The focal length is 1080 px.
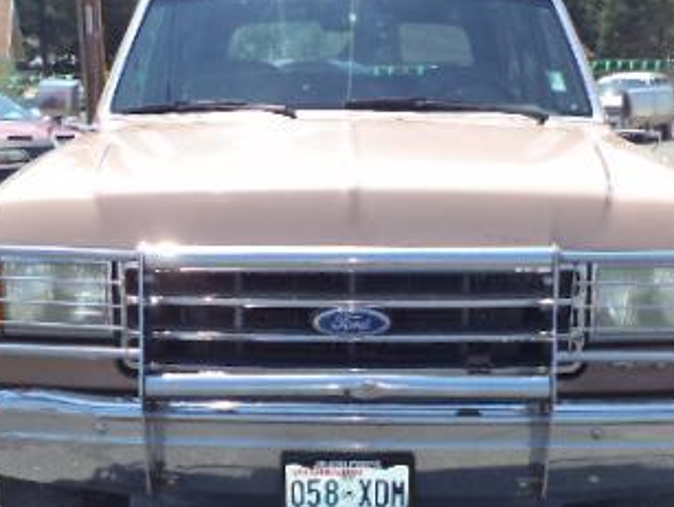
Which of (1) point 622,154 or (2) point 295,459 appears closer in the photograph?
(2) point 295,459

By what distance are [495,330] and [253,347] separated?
1.98 feet

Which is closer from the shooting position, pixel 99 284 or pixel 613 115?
pixel 99 284

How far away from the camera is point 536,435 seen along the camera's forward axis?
102 inches

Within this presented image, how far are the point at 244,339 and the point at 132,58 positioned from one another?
197 cm

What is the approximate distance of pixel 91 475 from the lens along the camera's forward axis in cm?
271

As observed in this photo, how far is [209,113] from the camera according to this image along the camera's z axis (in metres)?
3.88

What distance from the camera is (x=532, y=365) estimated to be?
8.73 feet

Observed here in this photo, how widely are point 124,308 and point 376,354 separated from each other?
632 mm

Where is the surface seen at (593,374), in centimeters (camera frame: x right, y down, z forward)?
(64, 30, 267)

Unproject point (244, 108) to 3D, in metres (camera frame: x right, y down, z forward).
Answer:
(-0.33, -0.51, 3.88)

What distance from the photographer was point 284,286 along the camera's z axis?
265 centimetres

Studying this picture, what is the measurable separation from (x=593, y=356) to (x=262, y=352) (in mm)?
815

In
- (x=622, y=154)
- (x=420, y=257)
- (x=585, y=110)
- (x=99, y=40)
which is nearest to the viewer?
(x=420, y=257)

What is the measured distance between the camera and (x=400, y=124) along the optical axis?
3.64 metres

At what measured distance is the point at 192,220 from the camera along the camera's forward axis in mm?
2675

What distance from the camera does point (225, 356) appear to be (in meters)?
2.71

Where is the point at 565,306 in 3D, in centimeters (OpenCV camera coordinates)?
(56, 13, 264)

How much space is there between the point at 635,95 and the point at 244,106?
1727 millimetres

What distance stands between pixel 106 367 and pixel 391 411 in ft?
2.39

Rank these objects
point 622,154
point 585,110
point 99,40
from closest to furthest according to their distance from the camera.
point 622,154, point 585,110, point 99,40

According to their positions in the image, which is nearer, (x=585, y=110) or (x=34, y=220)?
(x=34, y=220)

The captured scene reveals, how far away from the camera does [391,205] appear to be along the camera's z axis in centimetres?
268
